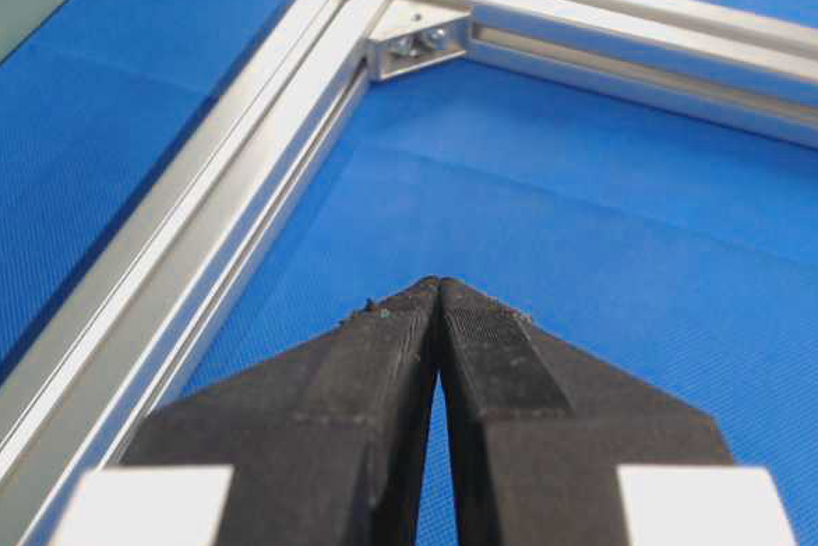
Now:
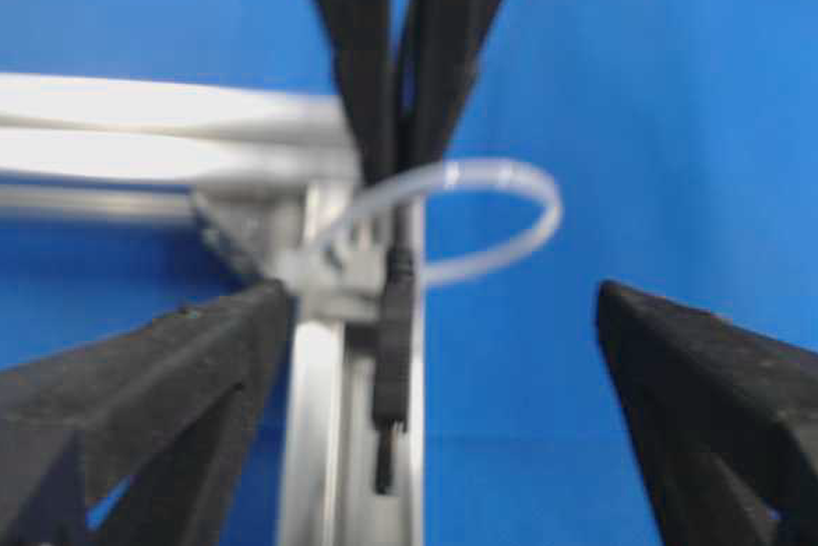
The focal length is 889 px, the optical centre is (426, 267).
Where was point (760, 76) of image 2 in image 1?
out of view
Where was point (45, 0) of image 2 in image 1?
[779, 2]
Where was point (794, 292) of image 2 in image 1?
out of view
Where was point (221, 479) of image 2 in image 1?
on the gripper
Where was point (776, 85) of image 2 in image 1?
out of view
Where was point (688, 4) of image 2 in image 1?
out of view
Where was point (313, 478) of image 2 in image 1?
out of view
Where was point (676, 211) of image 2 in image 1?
out of view
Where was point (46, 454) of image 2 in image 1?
on the gripper
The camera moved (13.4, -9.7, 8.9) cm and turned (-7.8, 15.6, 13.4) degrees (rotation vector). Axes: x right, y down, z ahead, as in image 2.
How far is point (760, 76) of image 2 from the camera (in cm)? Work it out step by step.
Same point in image 1: out of view, so can't triangulate
Estimated depth ≈ 30.5 cm
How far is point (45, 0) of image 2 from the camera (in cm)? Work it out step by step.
Same point in image 1: (779, 2)
Lens distortion: small
Corrected for the turn = (779, 2) rotated by (7.8, -15.6, -13.4) degrees = (451, -164)
Shift in x = 451 − 45 = 406 px
Pixels from centre = 451 − 426 = 25 px
Depth = (focal length × move right − pixels from centre × move ahead) ÷ shift = (889 × 13.4 − 25 × 8.9) ÷ 406 = (11912.6 − 222.5) ÷ 406 = 11690.1 ÷ 406 = 28.8 cm
